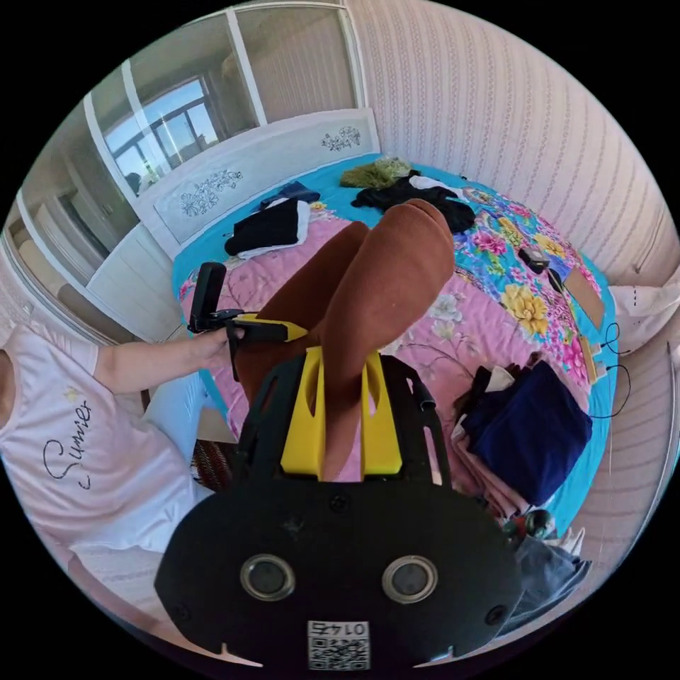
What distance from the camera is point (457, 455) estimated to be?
0.351 meters

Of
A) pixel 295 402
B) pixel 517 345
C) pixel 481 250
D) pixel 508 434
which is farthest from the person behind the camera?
pixel 481 250

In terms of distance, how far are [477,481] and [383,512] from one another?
45.5 centimetres

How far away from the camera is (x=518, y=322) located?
45.5 cm

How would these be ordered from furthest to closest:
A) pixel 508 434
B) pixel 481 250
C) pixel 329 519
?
pixel 481 250 → pixel 508 434 → pixel 329 519

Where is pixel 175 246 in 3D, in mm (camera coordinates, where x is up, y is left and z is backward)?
(597, 983, -828)

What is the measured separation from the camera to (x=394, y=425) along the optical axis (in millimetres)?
72

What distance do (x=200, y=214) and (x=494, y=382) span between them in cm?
150.0

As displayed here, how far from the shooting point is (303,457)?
0.201ft

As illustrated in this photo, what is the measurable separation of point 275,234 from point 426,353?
2.136 feet

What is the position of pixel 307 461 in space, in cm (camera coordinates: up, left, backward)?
(-3.8, 1.2, -6.0)

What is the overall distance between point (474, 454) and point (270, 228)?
0.917 metres

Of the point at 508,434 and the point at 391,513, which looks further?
the point at 508,434

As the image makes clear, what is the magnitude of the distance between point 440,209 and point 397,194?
23.0 cm

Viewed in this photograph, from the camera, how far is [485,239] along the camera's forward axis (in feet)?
2.011

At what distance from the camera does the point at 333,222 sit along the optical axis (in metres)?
0.745

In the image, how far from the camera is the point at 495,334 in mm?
450

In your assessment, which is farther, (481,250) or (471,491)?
(481,250)

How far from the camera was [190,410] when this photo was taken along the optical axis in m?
0.506

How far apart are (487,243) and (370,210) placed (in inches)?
20.70

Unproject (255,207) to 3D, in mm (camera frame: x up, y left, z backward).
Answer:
(807, 499, -910)

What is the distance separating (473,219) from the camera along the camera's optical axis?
62.3 cm

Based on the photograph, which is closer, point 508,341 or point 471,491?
point 471,491
